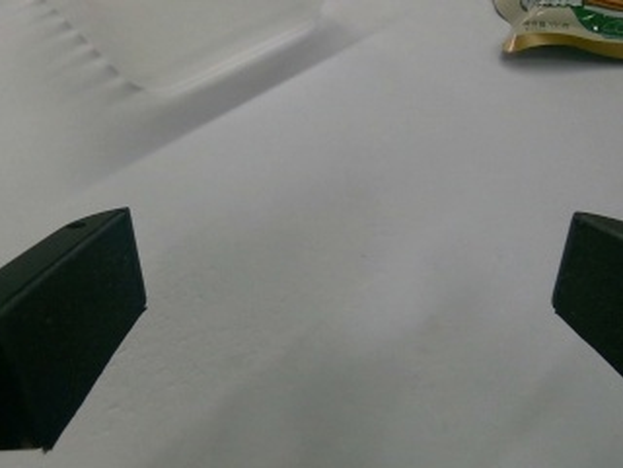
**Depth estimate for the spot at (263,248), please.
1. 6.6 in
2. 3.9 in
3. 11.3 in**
1

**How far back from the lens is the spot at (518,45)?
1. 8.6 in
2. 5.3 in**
1

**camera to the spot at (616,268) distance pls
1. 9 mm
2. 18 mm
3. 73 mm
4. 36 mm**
3

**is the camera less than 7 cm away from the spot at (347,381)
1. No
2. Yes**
1

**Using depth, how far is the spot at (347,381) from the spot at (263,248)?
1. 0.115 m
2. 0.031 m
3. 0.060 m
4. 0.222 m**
3

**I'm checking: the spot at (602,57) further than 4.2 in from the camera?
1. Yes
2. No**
1

